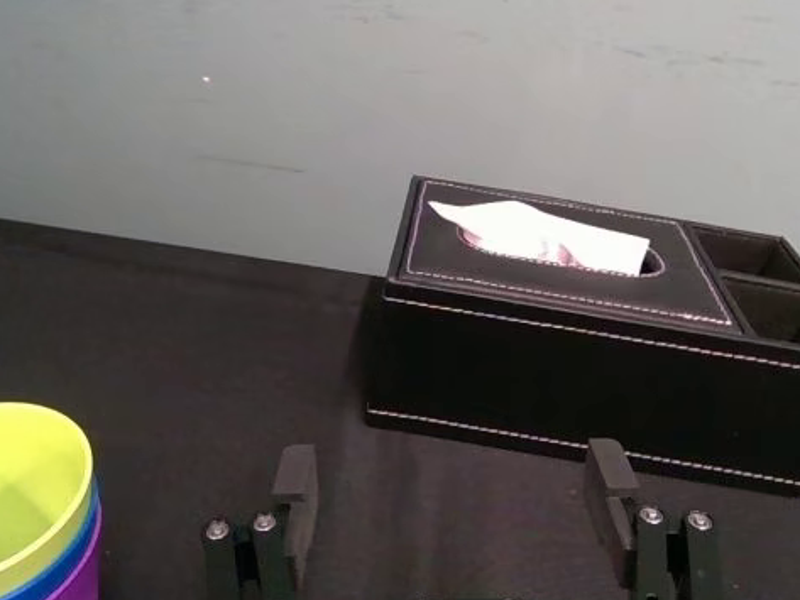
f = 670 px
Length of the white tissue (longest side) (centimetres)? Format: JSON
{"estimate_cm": 11.1}

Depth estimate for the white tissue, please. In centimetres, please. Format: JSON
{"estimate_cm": 35.9}

